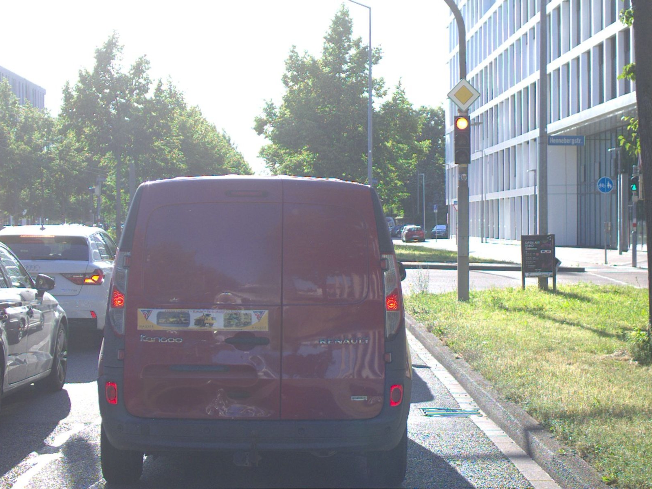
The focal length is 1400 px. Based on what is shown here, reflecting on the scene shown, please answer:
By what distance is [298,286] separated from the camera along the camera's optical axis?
24.5 ft

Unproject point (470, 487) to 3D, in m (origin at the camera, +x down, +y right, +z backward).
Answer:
(1.43, 0.85, -8.25)

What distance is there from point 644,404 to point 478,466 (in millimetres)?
2163

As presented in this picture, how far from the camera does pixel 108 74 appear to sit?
68.8 meters

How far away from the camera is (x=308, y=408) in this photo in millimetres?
7430

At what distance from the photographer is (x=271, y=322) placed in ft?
24.5

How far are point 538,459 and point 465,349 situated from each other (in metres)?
6.07

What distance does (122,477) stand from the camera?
25.7 feet

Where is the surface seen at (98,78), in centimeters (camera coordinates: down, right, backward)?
(-815, -1130, -6911)

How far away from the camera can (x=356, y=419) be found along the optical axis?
7469 mm

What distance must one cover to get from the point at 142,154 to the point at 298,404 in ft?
211

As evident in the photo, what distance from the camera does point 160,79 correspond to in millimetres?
68741

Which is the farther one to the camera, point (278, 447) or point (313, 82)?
point (313, 82)

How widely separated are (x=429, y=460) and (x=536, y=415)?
5.12 feet

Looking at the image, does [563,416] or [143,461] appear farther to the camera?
[563,416]

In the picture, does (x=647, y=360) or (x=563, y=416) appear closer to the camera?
(x=563, y=416)

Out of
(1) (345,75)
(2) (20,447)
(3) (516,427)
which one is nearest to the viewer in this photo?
(2) (20,447)

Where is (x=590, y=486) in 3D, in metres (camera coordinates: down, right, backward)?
(1.34, 1.47, -7.78)

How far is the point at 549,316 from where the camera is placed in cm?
1993

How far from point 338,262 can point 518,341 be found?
8.72 m

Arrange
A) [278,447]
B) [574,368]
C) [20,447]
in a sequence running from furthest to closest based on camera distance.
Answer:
1. [574,368]
2. [20,447]
3. [278,447]

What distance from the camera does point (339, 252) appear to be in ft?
24.6

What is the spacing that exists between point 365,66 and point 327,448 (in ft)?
202
